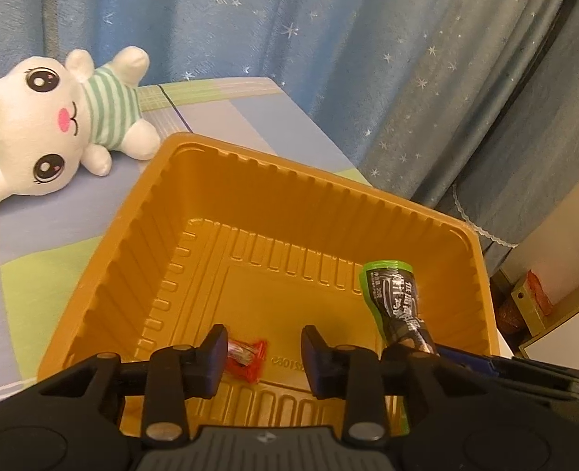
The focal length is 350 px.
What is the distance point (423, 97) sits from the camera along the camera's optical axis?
38.07 inches

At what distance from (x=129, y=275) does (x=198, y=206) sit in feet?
0.33

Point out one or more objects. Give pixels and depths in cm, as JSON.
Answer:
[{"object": "small red candy", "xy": [246, 359], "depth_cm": 20.8}, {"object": "orange plastic tray", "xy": [256, 187], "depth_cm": 26.8}]

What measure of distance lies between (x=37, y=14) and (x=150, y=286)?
0.38m

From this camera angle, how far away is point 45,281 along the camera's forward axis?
21.2 centimetres

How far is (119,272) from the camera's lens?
0.18 meters

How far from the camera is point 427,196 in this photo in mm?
1250

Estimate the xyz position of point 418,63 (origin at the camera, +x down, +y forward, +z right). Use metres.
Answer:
(-0.501, 0.874, 0.381)

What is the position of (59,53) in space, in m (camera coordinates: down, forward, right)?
(-0.249, 0.339, -0.301)

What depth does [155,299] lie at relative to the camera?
0.757 feet

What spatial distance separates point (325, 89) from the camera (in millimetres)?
748

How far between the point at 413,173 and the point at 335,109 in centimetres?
52.9

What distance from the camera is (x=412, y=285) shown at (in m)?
0.21

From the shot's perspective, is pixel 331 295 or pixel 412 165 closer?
pixel 331 295

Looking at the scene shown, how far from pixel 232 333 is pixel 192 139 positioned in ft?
0.49

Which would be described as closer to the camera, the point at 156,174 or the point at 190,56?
the point at 156,174

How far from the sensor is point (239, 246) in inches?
11.08

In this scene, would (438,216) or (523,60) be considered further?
(523,60)
